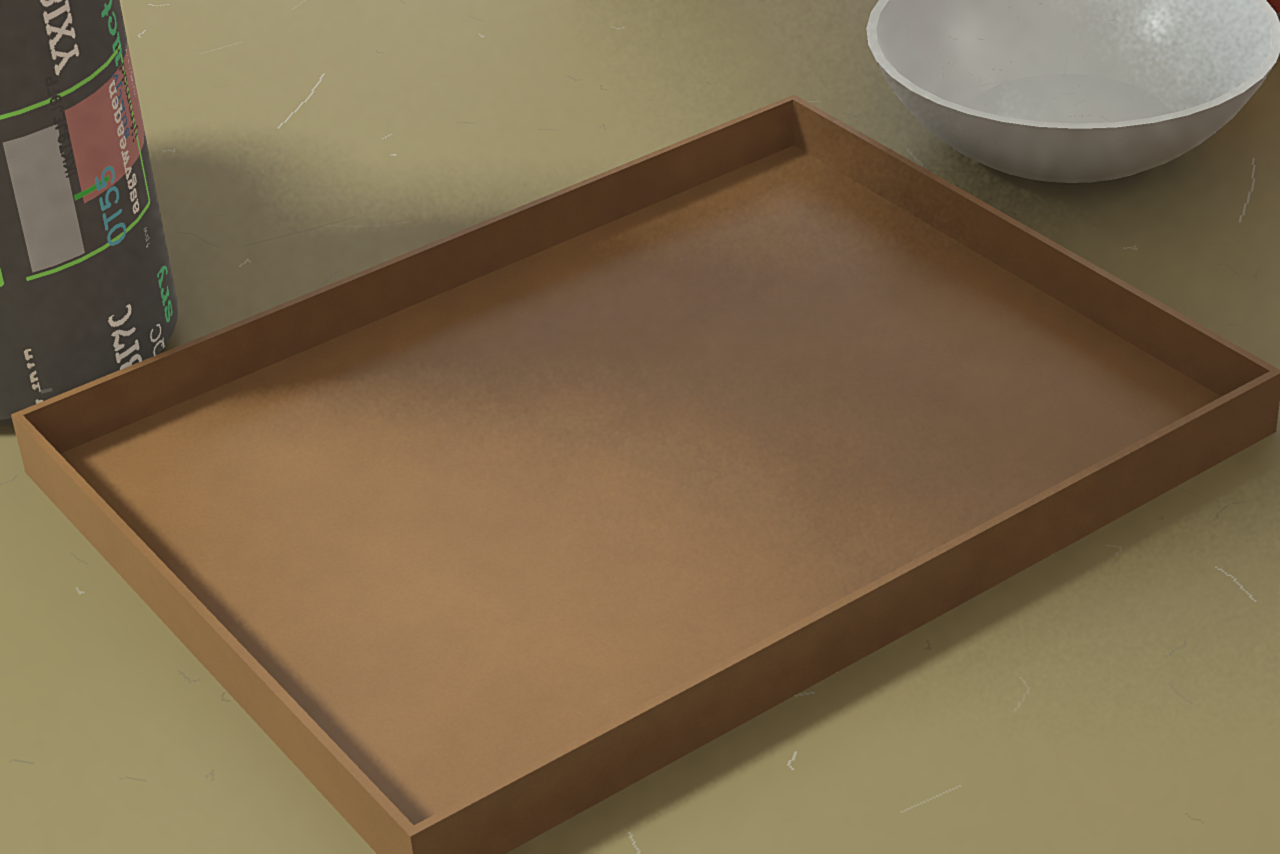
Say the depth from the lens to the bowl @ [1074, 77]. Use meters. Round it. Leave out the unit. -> 0.81
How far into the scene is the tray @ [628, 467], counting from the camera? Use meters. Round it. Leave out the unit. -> 0.66
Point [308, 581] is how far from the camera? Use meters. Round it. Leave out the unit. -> 0.62
